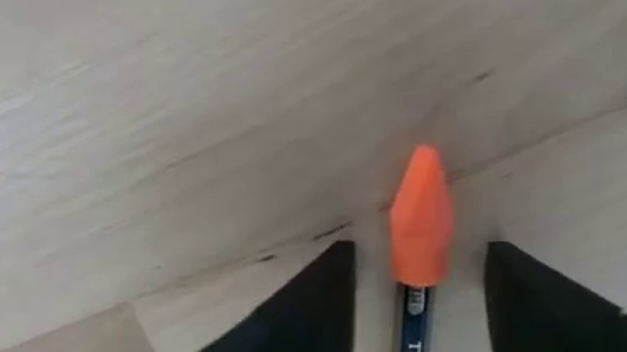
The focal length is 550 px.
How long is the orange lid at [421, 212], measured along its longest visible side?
close to 27 millimetres
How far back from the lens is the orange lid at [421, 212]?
Around 104 millimetres.
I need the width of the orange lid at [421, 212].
Approximately 12 millimetres.
